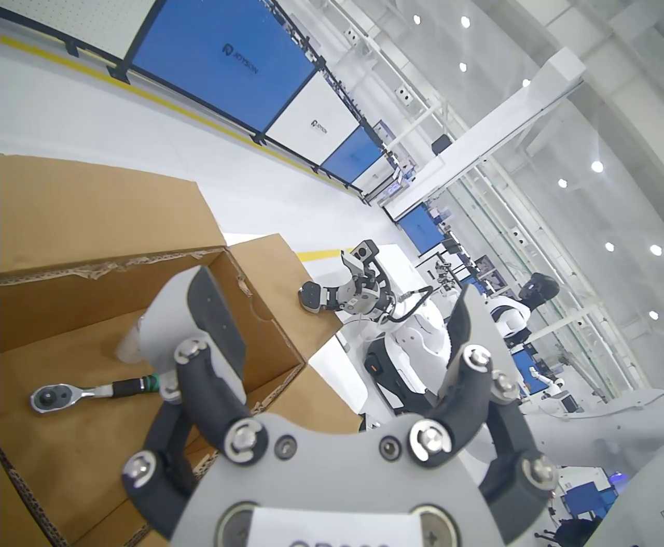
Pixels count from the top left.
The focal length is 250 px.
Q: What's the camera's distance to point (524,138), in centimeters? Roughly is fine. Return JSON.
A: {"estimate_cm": 507}
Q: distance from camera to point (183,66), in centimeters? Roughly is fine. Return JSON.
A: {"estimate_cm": 183}
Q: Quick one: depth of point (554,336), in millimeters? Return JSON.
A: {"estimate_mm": 5404}
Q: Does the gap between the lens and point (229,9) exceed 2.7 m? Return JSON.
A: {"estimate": false}
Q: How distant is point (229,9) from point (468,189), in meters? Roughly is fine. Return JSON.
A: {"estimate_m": 5.94}
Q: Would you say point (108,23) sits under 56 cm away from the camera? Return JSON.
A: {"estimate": false}
